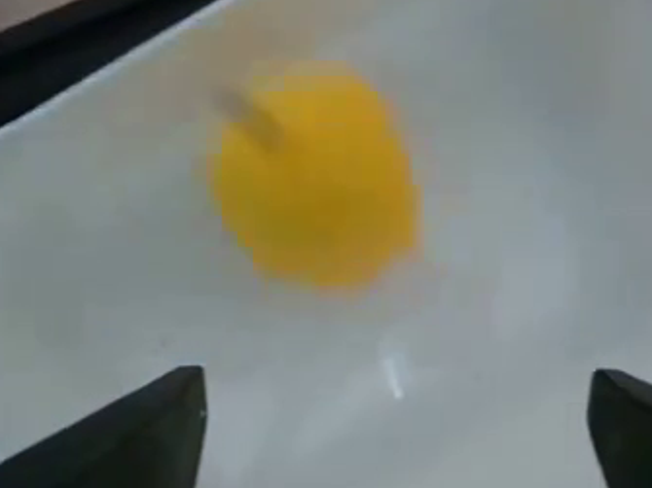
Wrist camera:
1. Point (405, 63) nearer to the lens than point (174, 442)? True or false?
false
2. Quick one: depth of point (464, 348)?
19.4 centimeters
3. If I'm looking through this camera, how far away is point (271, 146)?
19.3 centimeters
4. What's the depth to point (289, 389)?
19.4 centimeters
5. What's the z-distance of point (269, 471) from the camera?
19.3 centimeters
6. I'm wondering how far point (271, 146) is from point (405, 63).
4.8 centimeters
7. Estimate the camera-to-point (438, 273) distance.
19.4 centimeters
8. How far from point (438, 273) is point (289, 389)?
5.9 centimeters
